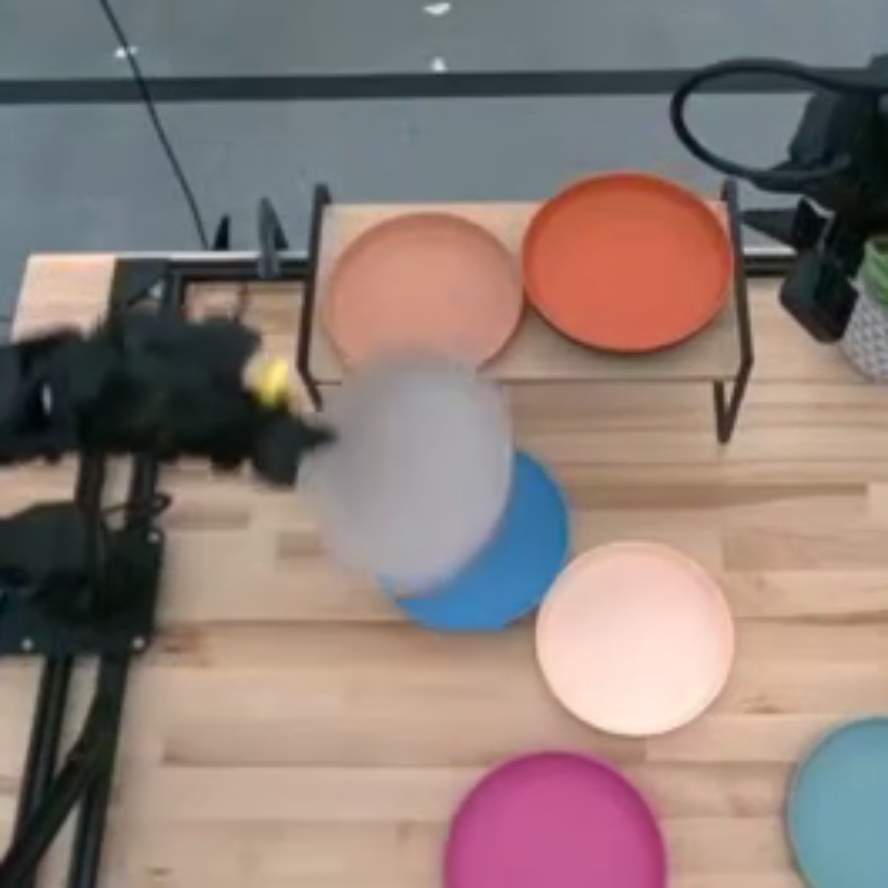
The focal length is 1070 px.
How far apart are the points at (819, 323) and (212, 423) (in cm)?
43.1
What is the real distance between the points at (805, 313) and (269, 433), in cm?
36.8
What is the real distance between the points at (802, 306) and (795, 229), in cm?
5.7
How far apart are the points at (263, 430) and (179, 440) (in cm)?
6.5
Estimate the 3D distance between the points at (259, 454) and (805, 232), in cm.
39.7
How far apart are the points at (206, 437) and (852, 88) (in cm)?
49.4
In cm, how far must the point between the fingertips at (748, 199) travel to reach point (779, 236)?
4.3
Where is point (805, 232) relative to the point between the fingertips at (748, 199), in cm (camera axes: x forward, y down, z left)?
-6.7, 3.5, -2.3
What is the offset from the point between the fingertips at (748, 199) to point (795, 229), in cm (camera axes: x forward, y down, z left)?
-7.4, 3.4, -1.5
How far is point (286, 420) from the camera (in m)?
0.737
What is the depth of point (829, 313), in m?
0.631
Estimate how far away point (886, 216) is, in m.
0.624
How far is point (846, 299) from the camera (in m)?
0.641
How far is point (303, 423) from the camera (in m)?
0.745
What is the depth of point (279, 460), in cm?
73.8
